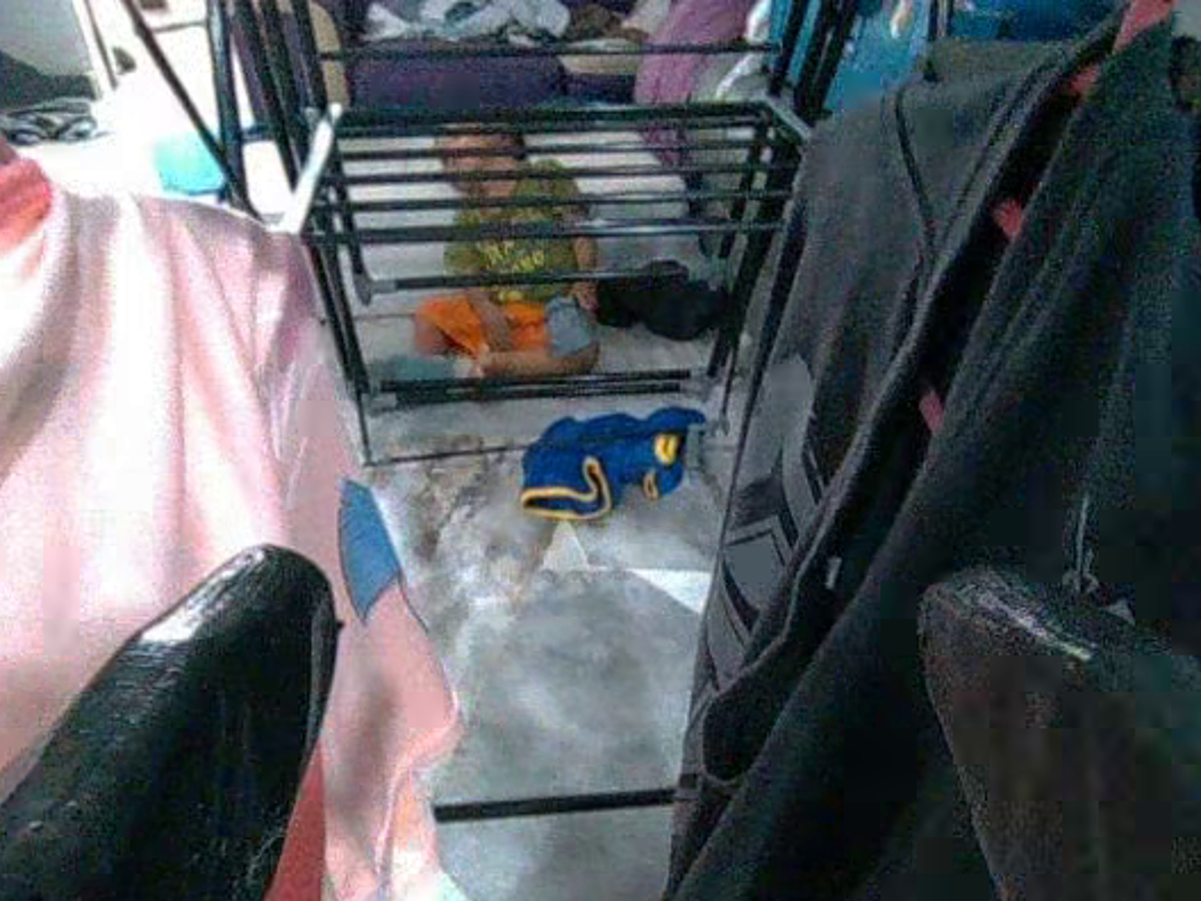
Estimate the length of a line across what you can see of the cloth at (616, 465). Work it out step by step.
Actual size ≈ 22.3 cm
Edges: (523, 475), (683, 458)
Size in pixels = √((683 - 523)² + (475 - 458)²) = 161 px
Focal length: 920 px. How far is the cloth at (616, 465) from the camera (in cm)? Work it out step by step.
Depth = focal length · actual size / size in pixels = 920 · 22.3 / 161 = 127.4 cm
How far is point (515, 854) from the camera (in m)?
0.88
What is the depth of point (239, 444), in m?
0.29
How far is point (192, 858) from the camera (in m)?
0.07
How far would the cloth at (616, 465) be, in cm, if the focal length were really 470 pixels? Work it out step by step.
Depth = focal length · actual size / size in pixels = 470 · 22.3 / 161 = 65.1 cm
